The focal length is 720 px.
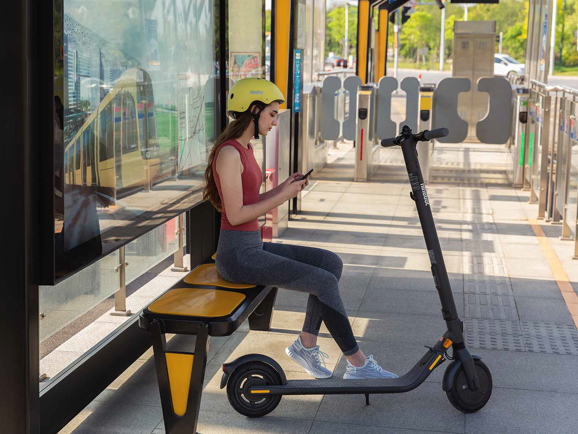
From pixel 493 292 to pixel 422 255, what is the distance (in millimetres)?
1109

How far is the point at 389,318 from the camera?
450 centimetres

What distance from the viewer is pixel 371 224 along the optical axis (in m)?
7.40

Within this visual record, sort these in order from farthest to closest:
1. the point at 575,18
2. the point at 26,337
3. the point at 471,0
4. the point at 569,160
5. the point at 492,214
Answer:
the point at 575,18, the point at 471,0, the point at 492,214, the point at 569,160, the point at 26,337

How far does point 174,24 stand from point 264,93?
0.69 metres

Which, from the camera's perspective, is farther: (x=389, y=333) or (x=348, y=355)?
(x=389, y=333)

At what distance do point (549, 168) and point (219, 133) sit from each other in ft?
14.6

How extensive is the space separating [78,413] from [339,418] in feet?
3.70

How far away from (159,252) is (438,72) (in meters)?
44.4

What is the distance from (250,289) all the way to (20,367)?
1.15m

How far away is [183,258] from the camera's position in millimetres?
5418

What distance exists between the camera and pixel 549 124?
24.7 feet

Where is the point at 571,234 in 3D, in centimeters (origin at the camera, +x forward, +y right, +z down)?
(664, 261, 16)

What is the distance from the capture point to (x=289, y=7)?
6984 millimetres

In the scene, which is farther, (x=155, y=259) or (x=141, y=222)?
(x=155, y=259)

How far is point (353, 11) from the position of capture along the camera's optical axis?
6431cm

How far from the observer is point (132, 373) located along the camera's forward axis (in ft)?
11.9

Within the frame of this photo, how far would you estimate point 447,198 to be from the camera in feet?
29.2

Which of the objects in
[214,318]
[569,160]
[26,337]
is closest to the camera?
[26,337]

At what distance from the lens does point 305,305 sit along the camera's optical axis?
15.7ft

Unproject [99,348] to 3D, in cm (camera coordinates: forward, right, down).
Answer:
(320, -84, 59)

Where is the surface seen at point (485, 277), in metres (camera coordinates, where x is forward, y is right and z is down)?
(5.44, 1.49, 0.46)
